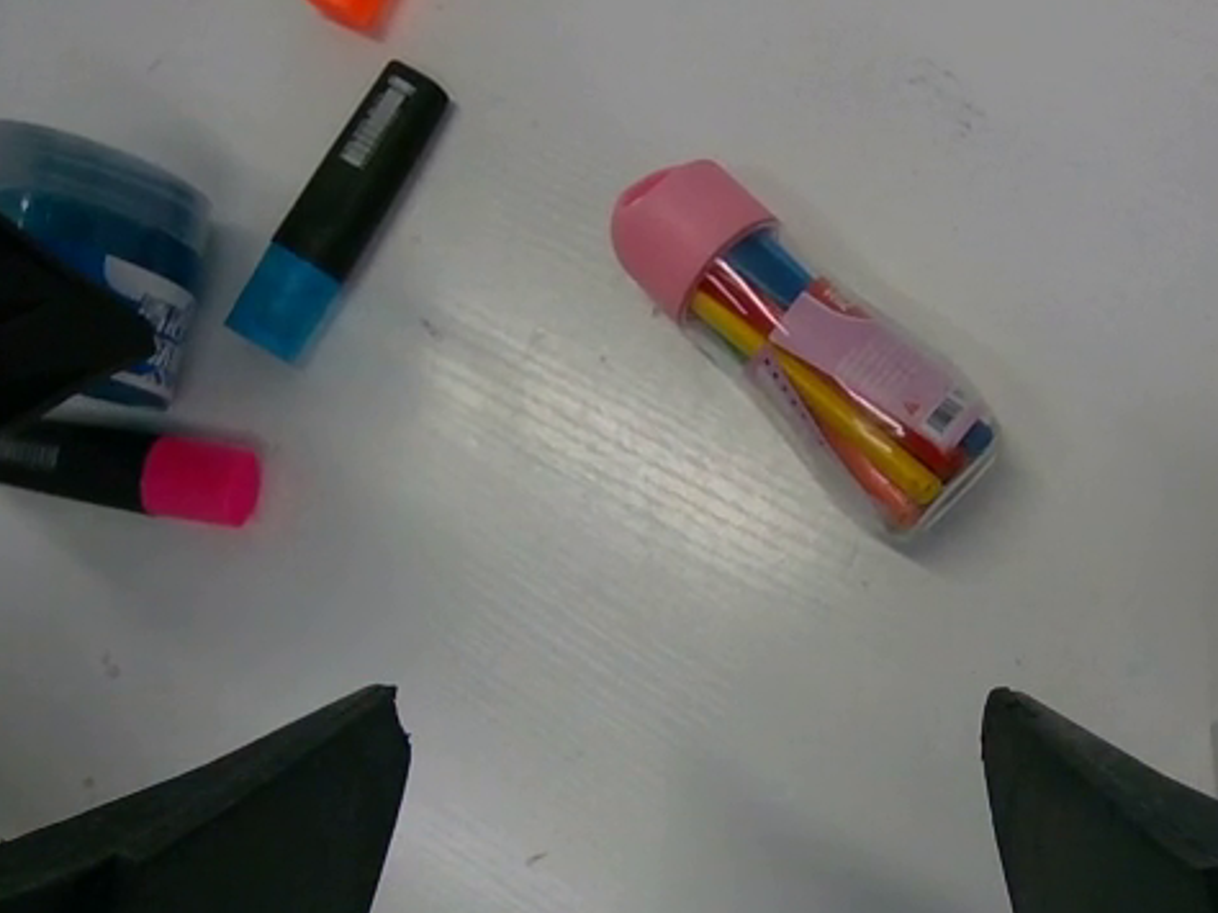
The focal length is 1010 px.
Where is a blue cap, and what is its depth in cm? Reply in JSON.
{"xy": [281, 309], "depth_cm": 32.6}
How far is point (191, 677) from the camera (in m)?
0.338
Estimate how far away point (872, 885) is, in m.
0.306
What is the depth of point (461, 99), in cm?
33.6
